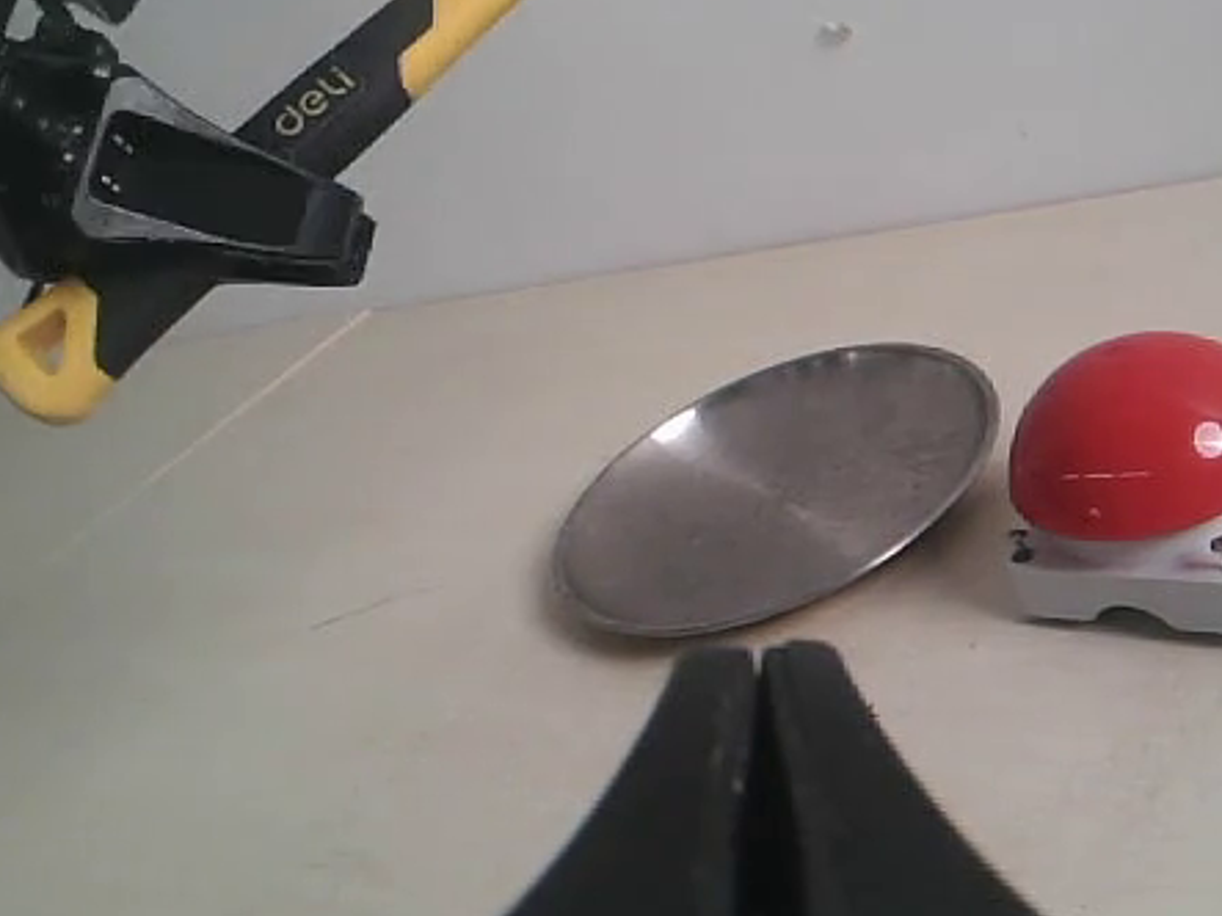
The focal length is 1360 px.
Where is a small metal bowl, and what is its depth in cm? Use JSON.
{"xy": [768, 495], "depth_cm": 59.9}
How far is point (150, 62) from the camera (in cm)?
105.6
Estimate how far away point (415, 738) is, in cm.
54.8
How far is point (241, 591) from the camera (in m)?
0.743
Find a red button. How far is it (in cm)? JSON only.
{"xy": [1154, 431], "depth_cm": 41.0}
